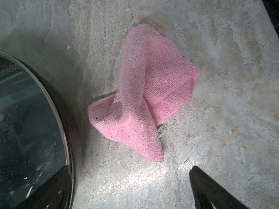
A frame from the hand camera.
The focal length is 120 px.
| the black frying pan at x=69, y=129 along-axis offset from the fingertips | 7.4 cm. |
| the black frying pan at x=69, y=129 lateral position vs fingertips | Left by 8.4 cm. |
